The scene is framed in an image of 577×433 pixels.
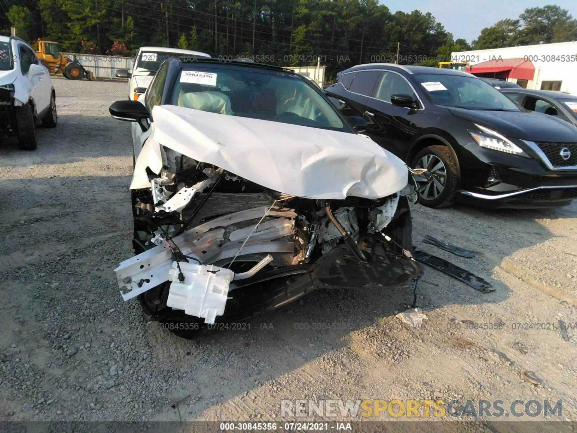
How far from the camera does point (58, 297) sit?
288cm

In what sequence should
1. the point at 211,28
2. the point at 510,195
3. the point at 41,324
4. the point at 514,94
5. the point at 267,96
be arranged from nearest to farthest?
the point at 41,324, the point at 267,96, the point at 510,195, the point at 514,94, the point at 211,28

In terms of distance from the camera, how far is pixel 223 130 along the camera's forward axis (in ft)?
8.40

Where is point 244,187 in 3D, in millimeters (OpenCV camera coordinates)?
(-301, -201, 2721)

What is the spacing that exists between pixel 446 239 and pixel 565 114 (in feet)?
17.3

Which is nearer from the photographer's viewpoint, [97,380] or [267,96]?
[97,380]

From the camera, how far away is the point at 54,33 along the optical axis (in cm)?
4772

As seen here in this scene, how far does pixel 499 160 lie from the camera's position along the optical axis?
4730 mm

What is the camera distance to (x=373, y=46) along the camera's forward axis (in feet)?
217

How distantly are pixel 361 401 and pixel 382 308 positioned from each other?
0.97m

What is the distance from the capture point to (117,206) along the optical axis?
463cm

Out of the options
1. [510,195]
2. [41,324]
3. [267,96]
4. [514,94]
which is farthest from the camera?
[514,94]

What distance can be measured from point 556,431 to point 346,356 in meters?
1.16

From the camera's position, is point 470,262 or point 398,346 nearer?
point 398,346

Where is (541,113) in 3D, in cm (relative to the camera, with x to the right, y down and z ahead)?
(377, -153, 589)

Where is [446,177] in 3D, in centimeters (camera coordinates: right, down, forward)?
(206, -50, 516)

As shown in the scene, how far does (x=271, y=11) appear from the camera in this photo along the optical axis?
201 ft

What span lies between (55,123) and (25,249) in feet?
20.8

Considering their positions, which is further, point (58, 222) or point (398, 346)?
point (58, 222)

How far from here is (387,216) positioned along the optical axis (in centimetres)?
278

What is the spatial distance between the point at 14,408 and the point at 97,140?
687cm

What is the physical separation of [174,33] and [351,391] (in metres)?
62.4

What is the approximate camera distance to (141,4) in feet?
173
